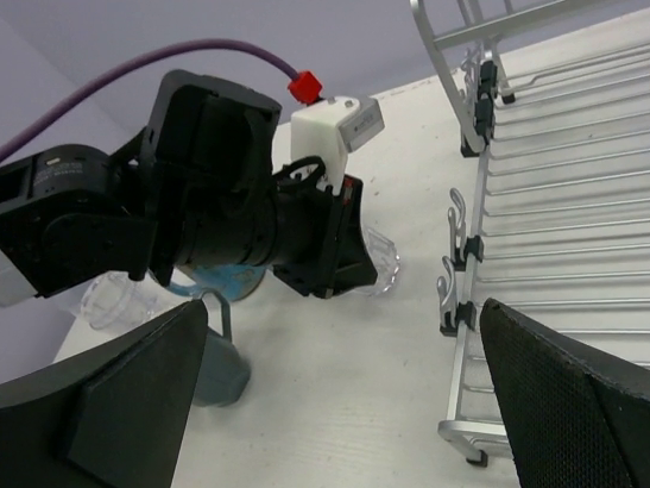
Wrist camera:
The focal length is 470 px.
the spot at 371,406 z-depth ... 43 cm.
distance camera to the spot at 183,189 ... 28 cm.
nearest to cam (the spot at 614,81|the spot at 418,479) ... The spot at 418,479.
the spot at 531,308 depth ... 40 cm.
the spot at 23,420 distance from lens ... 7 cm.
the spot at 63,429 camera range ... 8 cm.
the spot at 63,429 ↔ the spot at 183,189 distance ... 21 cm.
